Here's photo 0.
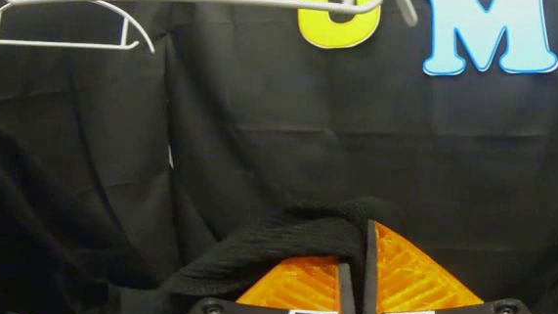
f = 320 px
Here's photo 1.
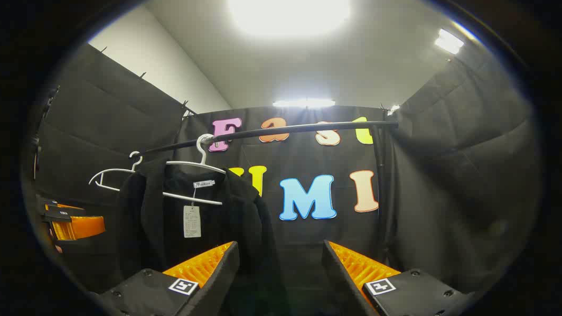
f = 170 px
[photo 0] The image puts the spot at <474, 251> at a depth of 70.6 centimetres.
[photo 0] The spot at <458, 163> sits 68.2 centimetres from the camera.
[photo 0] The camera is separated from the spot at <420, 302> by 8.1 centimetres.
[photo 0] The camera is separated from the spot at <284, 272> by 11.0 centimetres.
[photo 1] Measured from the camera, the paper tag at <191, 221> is 35.0 centimetres away.
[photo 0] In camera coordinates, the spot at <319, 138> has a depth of 86.4 centimetres.
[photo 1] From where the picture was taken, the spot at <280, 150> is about 118.1 centimetres away.
